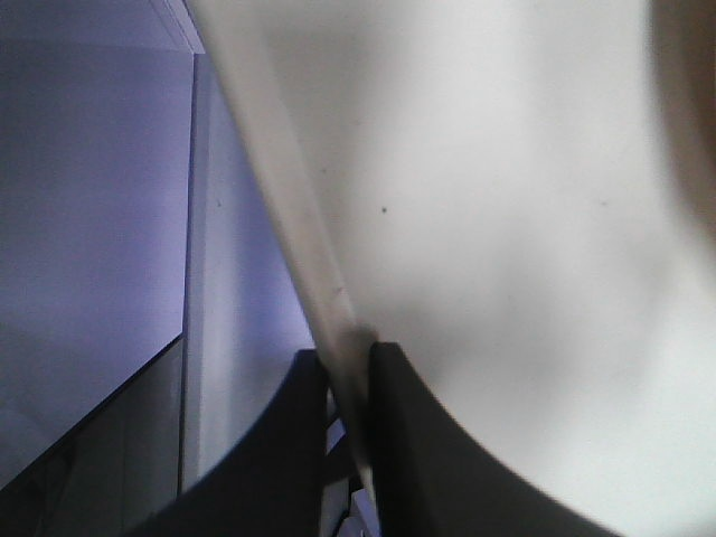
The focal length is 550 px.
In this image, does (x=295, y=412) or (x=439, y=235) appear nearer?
(x=295, y=412)

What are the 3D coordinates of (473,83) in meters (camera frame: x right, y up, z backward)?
(0.029, 0.036, -0.125)

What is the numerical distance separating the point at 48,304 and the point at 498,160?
105.5cm

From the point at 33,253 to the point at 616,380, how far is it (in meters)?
1.08

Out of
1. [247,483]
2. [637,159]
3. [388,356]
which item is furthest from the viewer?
[637,159]

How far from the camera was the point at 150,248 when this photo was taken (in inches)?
39.62

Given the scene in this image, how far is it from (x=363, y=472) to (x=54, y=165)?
1070 millimetres

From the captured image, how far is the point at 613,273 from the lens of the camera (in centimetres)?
13.5

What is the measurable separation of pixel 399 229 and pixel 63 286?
40.50 inches

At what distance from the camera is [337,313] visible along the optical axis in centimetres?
12.4

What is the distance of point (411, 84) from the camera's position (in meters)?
0.12

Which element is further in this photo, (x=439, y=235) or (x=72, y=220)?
(x=72, y=220)

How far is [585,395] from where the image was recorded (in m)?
0.14

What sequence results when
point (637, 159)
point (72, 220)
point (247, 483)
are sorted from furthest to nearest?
1. point (72, 220)
2. point (637, 159)
3. point (247, 483)

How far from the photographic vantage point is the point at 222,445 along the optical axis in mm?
1220

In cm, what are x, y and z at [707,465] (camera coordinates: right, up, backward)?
(9.9, -6.0, -15.0)

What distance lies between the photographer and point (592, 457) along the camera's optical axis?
14.4 cm

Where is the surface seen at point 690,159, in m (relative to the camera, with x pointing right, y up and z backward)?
(0.084, 0.021, -0.134)

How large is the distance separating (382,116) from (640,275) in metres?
0.07

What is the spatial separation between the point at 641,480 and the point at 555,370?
0.04 meters

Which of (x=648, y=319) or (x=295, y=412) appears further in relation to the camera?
(x=648, y=319)

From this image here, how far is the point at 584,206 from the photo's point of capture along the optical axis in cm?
13.1

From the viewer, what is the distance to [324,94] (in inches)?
4.76
